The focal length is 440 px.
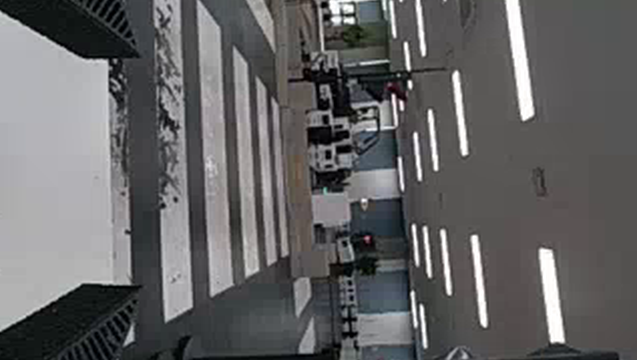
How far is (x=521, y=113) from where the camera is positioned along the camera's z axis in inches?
162.98

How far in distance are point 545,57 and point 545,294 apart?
6.740ft

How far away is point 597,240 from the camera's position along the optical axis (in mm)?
3087

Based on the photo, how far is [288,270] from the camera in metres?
6.235

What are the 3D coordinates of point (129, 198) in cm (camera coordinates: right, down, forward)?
(-92.6, 8.9, 209.1)

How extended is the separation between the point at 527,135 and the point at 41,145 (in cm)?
430.7

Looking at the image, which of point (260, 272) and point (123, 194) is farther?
point (260, 272)

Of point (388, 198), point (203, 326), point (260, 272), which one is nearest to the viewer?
point (203, 326)

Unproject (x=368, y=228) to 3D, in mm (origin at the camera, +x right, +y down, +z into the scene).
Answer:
(1583, 1547, 14188)

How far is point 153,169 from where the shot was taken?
2.351 metres

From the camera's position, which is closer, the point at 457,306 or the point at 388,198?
the point at 457,306

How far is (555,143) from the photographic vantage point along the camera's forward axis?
141.32 inches

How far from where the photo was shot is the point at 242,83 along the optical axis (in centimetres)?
441.5

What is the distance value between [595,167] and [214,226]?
270.3 centimetres

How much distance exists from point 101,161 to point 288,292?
5.744m

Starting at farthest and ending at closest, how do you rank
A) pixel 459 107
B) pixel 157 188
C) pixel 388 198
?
pixel 388 198, pixel 459 107, pixel 157 188

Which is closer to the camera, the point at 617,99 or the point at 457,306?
the point at 617,99

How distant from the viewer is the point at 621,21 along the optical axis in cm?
259.4

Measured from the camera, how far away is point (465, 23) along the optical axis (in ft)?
18.179

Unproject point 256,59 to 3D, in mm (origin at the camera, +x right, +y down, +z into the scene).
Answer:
(-755, -1447, 5167)

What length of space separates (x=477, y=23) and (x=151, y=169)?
453.0cm

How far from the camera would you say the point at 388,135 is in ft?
45.699

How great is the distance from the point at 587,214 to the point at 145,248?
2.977 meters
